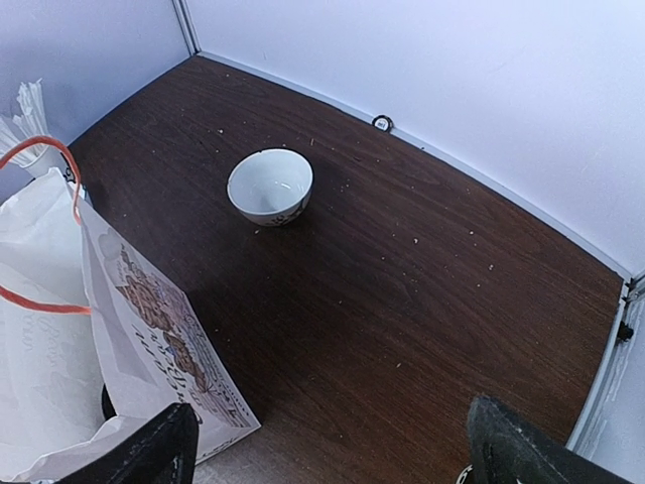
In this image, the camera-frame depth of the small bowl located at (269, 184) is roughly 50.0 centimetres.
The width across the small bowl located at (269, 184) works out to 11.4 centimetres.
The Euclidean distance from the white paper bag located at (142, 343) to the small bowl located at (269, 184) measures 34.1 centimetres.
